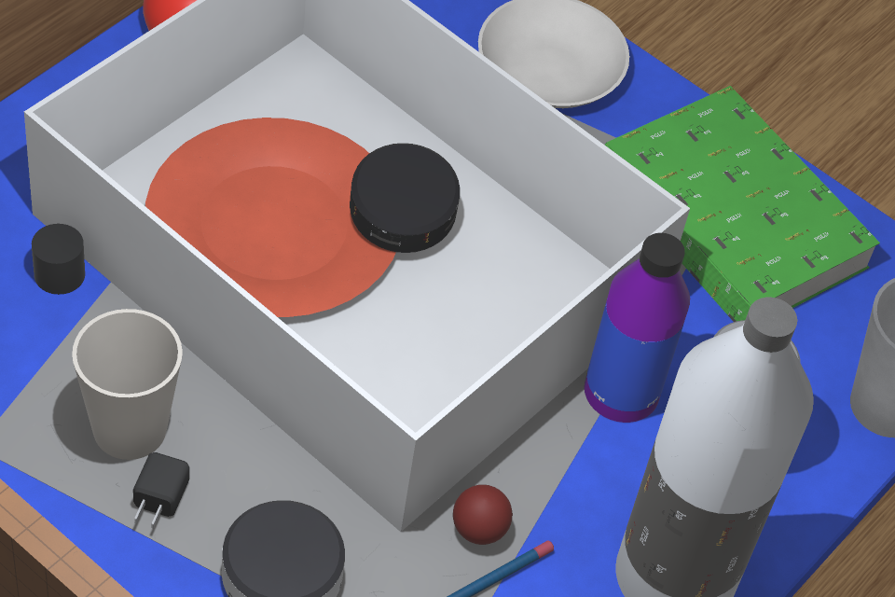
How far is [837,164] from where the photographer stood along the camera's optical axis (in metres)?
3.01

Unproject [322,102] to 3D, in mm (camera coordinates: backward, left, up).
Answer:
(-1753, 104, 163)

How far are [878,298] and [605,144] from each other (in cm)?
28.6

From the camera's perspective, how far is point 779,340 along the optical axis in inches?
49.84

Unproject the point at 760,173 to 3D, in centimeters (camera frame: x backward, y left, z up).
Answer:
(-171.4, -25.5, 10.1)

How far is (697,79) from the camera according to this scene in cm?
308.8

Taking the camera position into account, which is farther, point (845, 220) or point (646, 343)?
point (845, 220)

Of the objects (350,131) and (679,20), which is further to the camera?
(679,20)

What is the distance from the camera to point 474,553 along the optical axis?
150.9cm

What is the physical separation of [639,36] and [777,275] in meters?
1.52

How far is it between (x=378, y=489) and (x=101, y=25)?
68.4 cm

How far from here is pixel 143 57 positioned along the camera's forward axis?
1.63 m

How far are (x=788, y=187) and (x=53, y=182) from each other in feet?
1.93

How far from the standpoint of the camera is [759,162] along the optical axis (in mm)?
1722

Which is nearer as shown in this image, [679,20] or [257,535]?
[257,535]

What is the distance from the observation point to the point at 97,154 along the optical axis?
1.66 meters

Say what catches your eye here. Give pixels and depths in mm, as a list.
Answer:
- bottle (718, 460): 1323 mm
- plate (272, 211): 1672 mm

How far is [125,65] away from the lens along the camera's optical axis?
1.62 m
